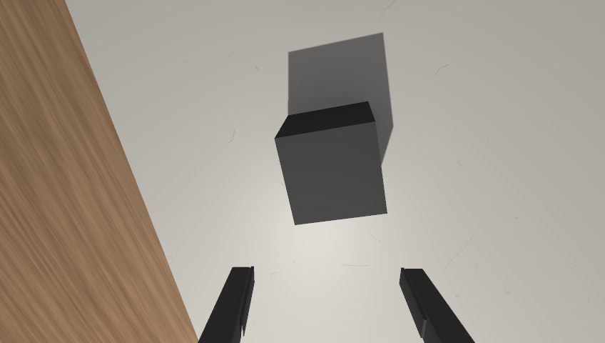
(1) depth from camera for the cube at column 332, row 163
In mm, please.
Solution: 190 millimeters
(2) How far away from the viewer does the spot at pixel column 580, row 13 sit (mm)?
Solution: 199 millimeters
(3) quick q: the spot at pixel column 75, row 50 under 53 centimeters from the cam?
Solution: Yes
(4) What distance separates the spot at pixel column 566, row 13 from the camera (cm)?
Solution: 19.9 centimeters
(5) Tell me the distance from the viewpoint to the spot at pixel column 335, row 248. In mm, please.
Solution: 272 millimeters
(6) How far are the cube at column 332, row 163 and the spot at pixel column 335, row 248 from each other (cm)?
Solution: 10.3 centimeters
